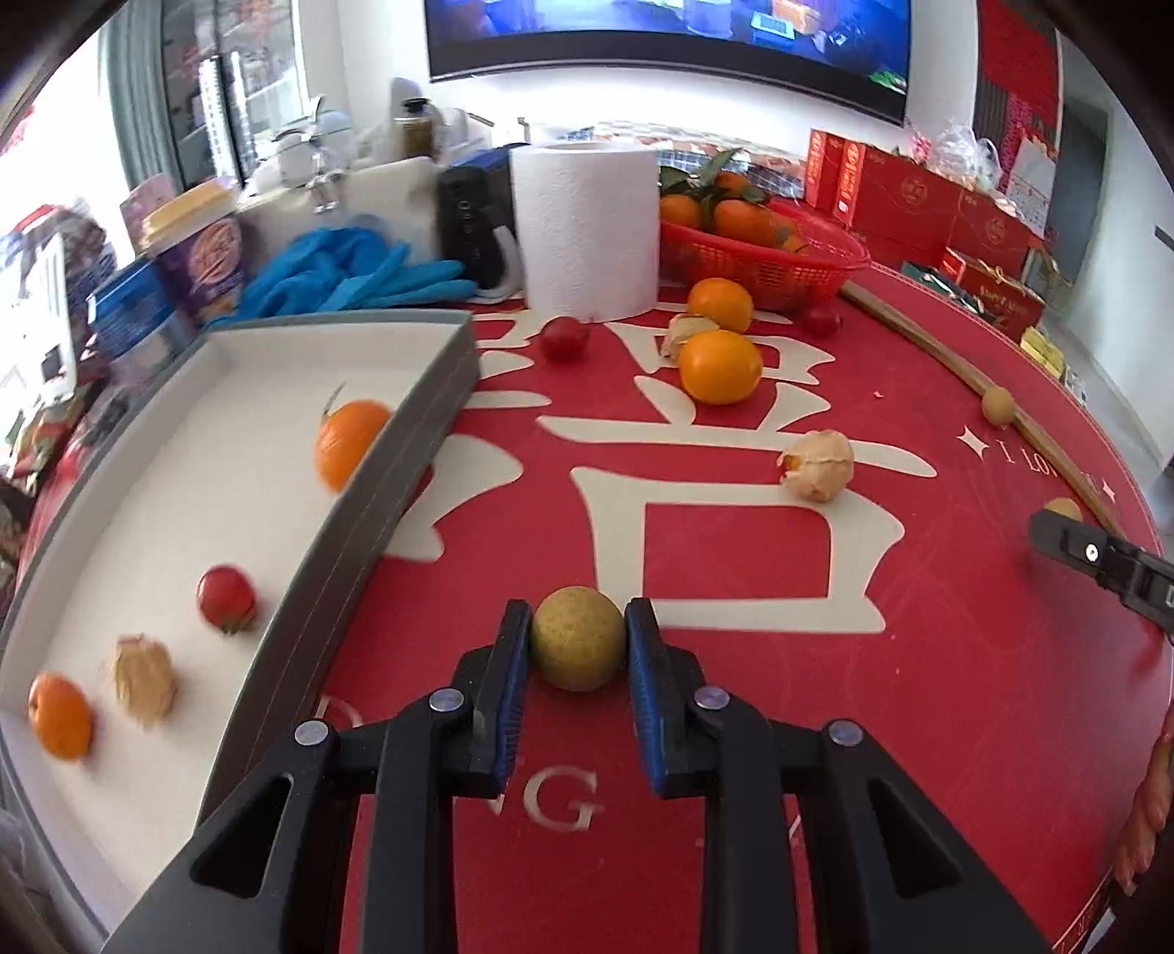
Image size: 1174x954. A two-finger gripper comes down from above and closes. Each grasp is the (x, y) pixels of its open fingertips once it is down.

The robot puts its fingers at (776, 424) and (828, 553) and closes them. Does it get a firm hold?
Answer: Yes

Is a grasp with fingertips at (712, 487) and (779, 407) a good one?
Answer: No

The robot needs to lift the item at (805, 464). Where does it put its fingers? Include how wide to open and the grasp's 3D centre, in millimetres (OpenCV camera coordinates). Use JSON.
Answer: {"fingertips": [[753, 448], [862, 513]], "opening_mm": 51, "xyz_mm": [89, -8, 156]}

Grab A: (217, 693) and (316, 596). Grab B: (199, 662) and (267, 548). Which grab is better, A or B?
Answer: B

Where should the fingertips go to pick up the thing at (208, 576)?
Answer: [[211, 661], [273, 561]]

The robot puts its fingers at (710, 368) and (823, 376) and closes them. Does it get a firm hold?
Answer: No

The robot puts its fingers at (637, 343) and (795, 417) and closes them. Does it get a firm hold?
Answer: No

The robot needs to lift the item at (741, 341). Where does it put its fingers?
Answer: [[632, 397], [789, 377]]

